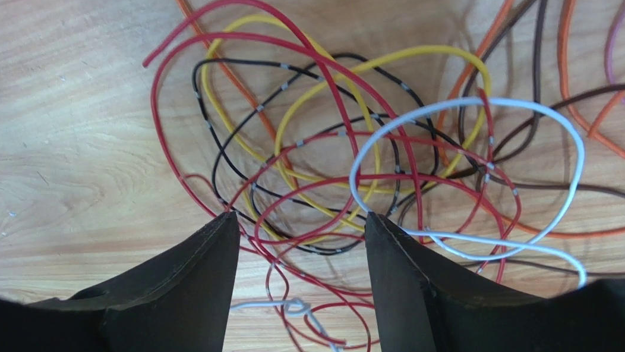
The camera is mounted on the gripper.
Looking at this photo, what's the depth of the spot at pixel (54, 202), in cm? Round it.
It's 20 centimetres away.
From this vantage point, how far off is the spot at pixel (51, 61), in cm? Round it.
15 centimetres or so.
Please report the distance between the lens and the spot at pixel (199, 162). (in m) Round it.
The depth is 0.17 metres.
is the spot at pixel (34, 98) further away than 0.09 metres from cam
yep
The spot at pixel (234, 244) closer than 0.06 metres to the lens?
nope
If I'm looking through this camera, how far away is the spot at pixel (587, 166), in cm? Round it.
Looks like 14 centimetres.
